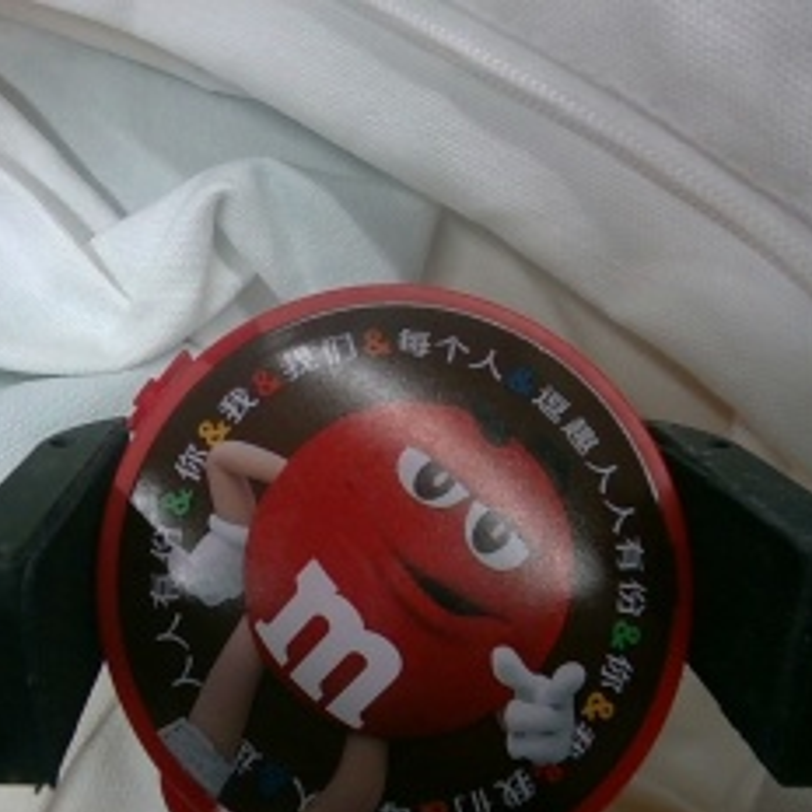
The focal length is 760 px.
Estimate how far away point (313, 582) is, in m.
0.068
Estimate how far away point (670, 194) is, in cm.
10.6
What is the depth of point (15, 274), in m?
0.155
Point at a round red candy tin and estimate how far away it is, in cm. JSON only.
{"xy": [393, 575], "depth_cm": 6.8}
